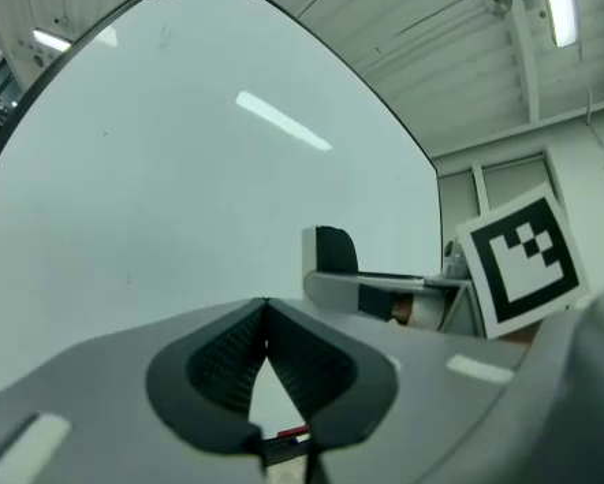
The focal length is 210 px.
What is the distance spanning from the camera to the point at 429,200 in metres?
0.715

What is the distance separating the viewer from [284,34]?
299 millimetres

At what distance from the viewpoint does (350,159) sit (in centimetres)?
39.1

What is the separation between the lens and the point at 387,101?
1.605m

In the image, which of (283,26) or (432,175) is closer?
(283,26)

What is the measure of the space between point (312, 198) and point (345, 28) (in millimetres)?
1585

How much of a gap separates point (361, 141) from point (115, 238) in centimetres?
47.7

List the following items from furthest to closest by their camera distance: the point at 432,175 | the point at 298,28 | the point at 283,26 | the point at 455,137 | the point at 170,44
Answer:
1. the point at 455,137
2. the point at 432,175
3. the point at 298,28
4. the point at 283,26
5. the point at 170,44

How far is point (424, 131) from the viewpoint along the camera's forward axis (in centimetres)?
186.7

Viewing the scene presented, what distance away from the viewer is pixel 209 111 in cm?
20.9

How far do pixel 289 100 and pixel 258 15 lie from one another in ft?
0.737

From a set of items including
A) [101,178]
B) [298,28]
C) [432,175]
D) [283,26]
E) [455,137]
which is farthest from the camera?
[455,137]

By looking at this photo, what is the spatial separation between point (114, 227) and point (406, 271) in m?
0.587

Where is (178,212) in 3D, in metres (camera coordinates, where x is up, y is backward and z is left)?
(0.027, -0.190, 0.128)

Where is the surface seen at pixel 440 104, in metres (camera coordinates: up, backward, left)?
(1.181, -1.494, -1.338)

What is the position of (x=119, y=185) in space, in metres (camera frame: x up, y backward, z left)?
(0.049, -0.149, 0.177)

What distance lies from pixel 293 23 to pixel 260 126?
34.7 centimetres

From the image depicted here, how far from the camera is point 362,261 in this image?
0.394 meters

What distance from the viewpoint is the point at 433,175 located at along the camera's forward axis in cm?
80.3

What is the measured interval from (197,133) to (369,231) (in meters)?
0.353

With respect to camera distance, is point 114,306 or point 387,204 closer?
point 114,306

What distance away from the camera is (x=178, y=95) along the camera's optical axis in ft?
0.594

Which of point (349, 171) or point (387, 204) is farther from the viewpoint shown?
point (387, 204)
